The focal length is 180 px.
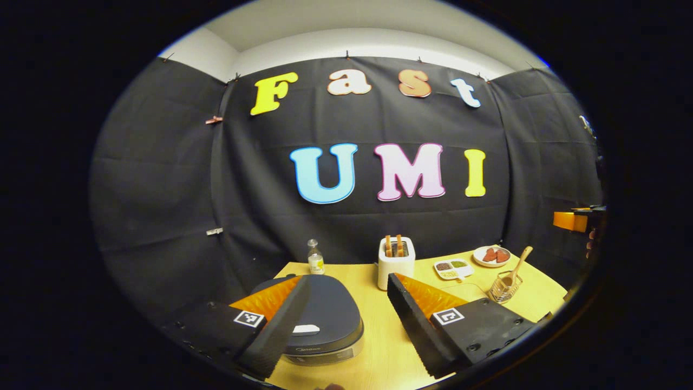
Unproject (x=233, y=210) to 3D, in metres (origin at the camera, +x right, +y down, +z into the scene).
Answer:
(-0.629, 0.075, 0.813)

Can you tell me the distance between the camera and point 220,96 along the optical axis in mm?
728

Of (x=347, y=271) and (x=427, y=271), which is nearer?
(x=427, y=271)

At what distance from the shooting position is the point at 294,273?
0.712 m

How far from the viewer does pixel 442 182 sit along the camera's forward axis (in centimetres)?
75.5

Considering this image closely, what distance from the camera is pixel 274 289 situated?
0.110 metres

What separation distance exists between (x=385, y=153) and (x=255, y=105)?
833mm

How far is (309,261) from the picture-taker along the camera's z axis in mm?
682

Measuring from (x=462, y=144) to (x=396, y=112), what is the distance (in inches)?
15.50

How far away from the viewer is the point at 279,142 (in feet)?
2.674

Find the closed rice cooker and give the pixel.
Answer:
[325,320]

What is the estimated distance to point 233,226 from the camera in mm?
805

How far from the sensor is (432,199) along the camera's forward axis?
77.9 centimetres

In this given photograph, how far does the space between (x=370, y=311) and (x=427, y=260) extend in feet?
1.415

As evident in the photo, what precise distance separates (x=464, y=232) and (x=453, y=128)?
62.5 centimetres

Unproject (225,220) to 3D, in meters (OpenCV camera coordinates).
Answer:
(-0.686, 0.139, 0.799)

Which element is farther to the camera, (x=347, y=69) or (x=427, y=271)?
(x=347, y=69)

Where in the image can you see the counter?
(379, 346)

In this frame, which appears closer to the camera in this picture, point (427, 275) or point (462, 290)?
point (462, 290)
